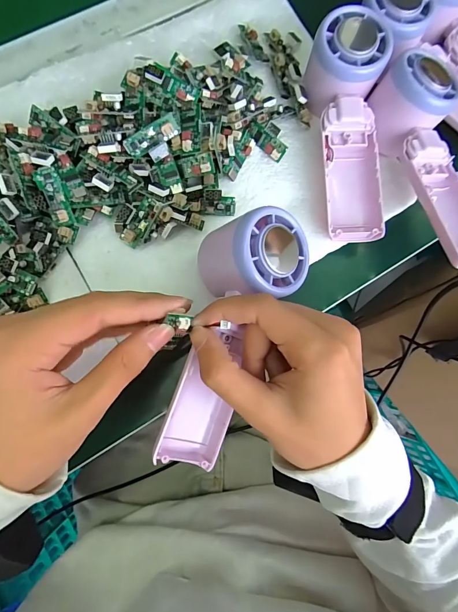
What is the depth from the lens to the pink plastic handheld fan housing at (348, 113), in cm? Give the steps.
Opposite edges: (351, 5), (340, 243)
Physical size parallel to the image plane ≈ 18.4 cm
Size in pixels = √((351 - 340)² + (243 - 5)²) = 238 px
Focal length ≈ 350 px
Depth = focal length · physical size / size in pixels = 350 · 18.4 / 238 = 27.1 cm
